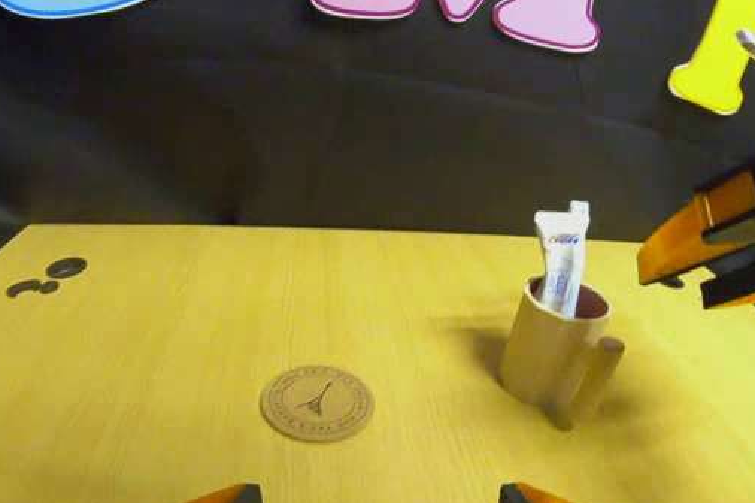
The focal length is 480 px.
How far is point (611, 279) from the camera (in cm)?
60.1
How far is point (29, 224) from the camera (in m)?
0.54
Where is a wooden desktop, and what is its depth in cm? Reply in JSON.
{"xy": [61, 435], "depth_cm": 28.5}
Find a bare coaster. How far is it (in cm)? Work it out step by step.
Position in the image: (317, 400)
Edges: (260, 403), (373, 403)
Apparent span = 373 − 260 = 113 px
Physical span ≈ 9.1 cm
Depth = focal length × physical span ÷ apparent span = 480 × 9.1 ÷ 113 = 38.7 cm
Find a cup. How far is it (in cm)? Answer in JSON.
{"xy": [551, 350], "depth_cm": 36.2}
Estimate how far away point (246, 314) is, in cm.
46.0
